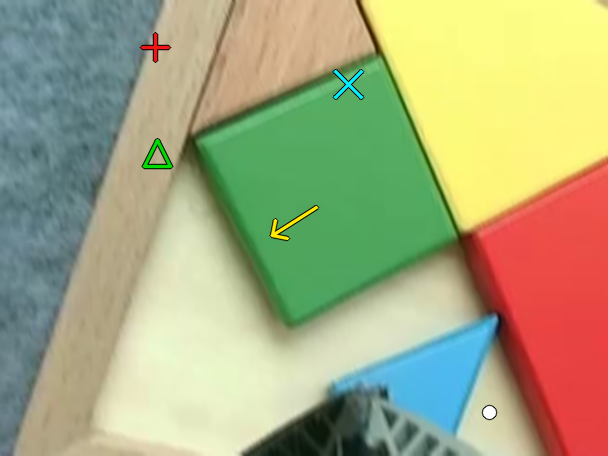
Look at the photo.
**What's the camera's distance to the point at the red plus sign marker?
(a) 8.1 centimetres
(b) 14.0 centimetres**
(b) 14.0 centimetres

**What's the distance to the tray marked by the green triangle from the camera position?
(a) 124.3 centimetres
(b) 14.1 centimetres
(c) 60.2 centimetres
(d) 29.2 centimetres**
(b) 14.1 centimetres

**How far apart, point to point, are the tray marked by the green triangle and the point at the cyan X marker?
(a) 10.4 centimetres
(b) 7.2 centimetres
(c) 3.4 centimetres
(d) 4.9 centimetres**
(c) 3.4 centimetres

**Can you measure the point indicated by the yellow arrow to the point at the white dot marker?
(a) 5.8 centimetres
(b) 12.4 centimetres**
(a) 5.8 centimetres

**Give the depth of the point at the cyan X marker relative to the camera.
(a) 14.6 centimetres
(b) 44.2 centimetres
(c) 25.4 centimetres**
(a) 14.6 centimetres

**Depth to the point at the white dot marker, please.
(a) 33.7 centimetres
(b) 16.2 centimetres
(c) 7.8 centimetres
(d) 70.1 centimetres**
(b) 16.2 centimetres

